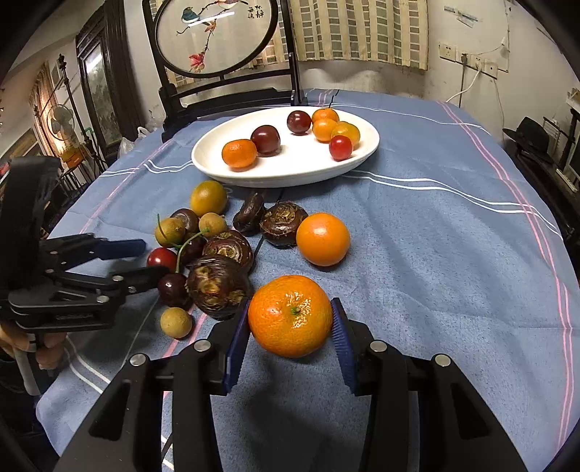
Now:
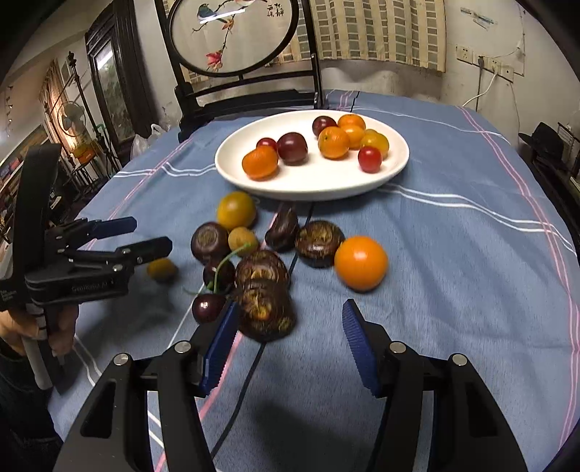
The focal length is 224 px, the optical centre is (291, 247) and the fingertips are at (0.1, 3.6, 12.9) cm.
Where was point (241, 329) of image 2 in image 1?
[199, 306]
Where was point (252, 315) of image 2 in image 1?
[204, 290]
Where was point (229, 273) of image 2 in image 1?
[195, 254]
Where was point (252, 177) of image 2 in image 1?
[225, 168]
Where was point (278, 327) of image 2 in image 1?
[230, 300]
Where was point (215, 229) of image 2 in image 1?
[187, 215]
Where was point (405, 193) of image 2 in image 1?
[375, 179]
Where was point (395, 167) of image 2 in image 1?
[364, 153]
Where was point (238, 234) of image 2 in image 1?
[207, 218]
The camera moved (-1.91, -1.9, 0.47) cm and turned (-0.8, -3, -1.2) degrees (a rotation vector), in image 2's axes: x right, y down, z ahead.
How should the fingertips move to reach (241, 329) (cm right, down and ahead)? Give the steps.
In image 1: (199, 306)
Lens distortion: small
With the camera's turn undone = (199, 306) rotated by (0.8, 3, 1.2) degrees = (212, 300)
Shift in x = 212 − 241 = -29 px
Pixels from centre = 212 − 291 = -79 px
Depth = (focal length × move right − pixels from centre × move ahead) / shift = (224 × (-1.91) − (-79) × 0.47) / (-29) = (-427.84 − (-37.13)) / (-29) = -390.71 / (-29) = 13.5 cm
Right of the camera ≈ -3.2 cm
Down from the camera ≈ 5.3 cm
Offset = (right, down, depth) − fingertips = (-3.2, 5.3, 13.5) − (0.1, 3.6, 12.9) = (-3.3, 1.7, 0.6) cm
Between the fingers? maybe
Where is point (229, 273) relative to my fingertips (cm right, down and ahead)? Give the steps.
In image 1: (195, 254)
Lens distortion: small
With the camera's turn undone = (195, 254) rotated by (0.8, 3, 1.2) degrees = (209, 249)
Shift in y = 249 − 273 = -24 px
Pixels from centre = 249 − 247 = 2 px
Depth = (focal length × move down − pixels from centre × move ahead) / shift = (224 × (-1.9) − 2 × 0.47) / (-24) = (-425.6 − 0.94) / (-24) = -426.54 / (-24) = 17.8 cm
Right of the camera ≈ -5.0 cm
Down from the camera ≈ 2.2 cm
Offset = (right, down, depth) − fingertips = (-5.0, 2.2, 17.8) − (0.1, 3.6, 12.9) = (-5.1, -1.4, 4.9) cm
Between the fingers? no
